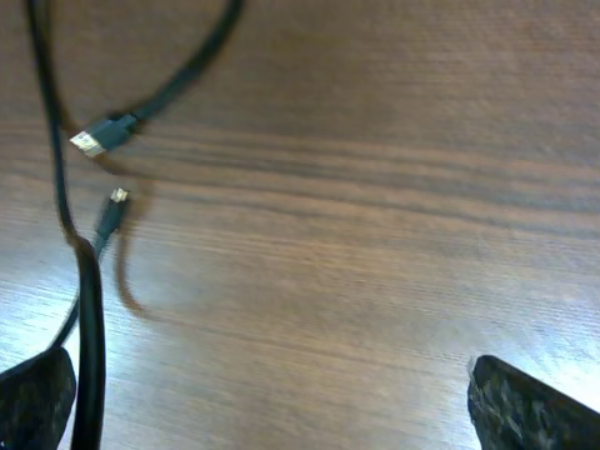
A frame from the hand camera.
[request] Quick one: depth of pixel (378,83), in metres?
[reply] 0.179 metres
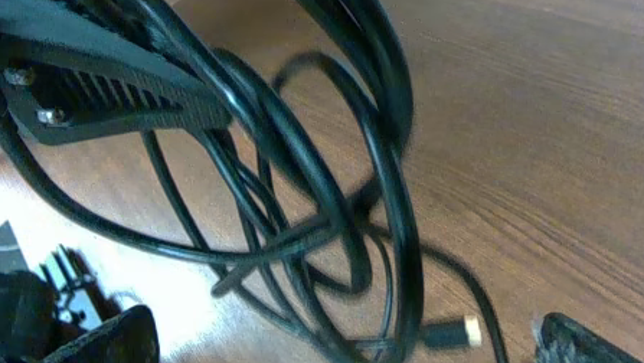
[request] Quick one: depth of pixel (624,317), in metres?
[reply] 0.340 metres
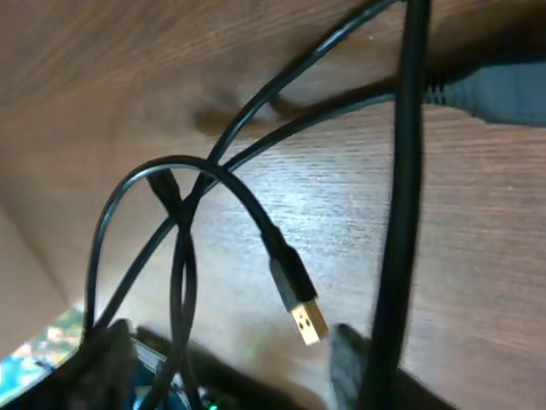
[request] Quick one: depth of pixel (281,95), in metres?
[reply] 0.166 metres
